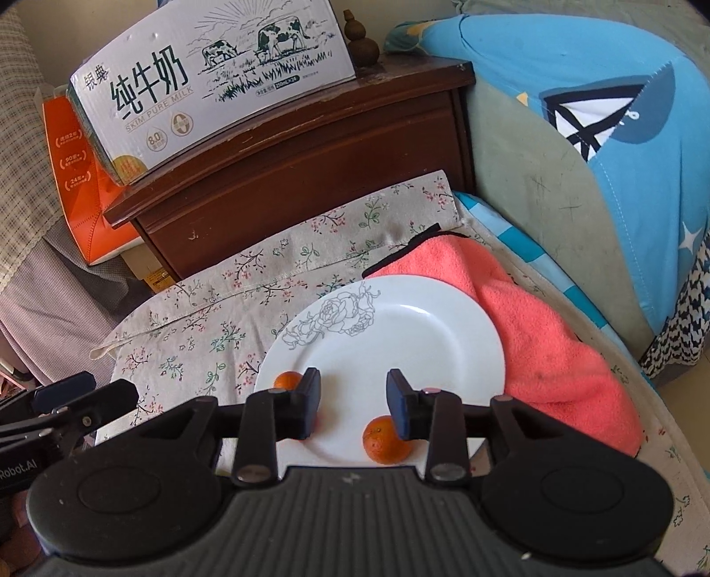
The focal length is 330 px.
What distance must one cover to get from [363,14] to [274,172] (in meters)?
0.48

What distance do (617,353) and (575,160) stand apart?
0.16 metres

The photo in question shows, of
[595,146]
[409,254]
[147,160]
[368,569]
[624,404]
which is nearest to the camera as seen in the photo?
[368,569]

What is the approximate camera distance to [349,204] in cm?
39.0

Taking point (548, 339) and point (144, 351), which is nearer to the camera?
point (548, 339)

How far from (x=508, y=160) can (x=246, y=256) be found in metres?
0.33

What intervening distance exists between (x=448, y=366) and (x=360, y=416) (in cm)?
7.5

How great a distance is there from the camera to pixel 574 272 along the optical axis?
26.8 cm

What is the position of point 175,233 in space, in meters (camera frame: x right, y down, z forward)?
(-0.230, -0.086, 0.385)

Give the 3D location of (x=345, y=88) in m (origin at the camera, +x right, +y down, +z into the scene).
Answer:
(-0.005, -0.234, 0.315)

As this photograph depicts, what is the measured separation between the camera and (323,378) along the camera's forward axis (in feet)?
0.88

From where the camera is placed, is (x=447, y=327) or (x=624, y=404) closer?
(x=624, y=404)

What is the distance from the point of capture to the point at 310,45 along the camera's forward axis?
307 millimetres

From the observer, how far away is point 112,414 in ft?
0.45

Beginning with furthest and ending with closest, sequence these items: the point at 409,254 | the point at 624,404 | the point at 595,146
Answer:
the point at 409,254, the point at 595,146, the point at 624,404

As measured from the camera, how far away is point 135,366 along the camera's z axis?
36.9 centimetres

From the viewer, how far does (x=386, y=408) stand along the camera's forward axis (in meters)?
0.23

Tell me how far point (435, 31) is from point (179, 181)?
385 mm

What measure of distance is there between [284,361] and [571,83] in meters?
0.33

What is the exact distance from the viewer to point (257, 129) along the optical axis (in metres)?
0.31

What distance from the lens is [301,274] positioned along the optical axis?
1.292 ft

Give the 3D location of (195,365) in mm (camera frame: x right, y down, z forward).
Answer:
(-172, 74, 333)
